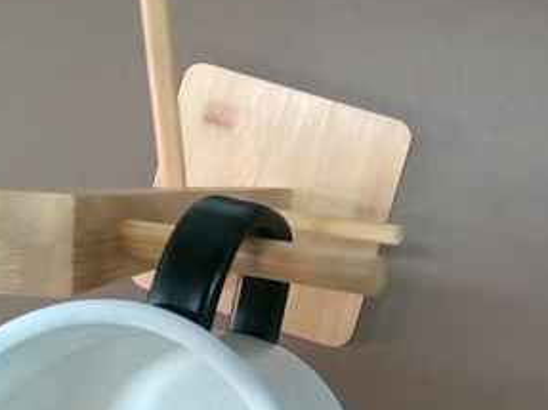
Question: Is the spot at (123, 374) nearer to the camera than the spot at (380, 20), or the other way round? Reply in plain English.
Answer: The spot at (123, 374) is closer to the camera.

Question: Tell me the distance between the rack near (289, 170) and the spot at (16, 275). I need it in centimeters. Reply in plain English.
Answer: Around 32.4 cm.

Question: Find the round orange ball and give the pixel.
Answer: I'd need a view that shows the round orange ball, and this one doesn't.

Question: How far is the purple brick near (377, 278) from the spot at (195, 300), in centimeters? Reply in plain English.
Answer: There isn't a purple brick in this view.

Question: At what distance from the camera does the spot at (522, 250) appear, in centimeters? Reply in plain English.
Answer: Maybe 47.9 cm.

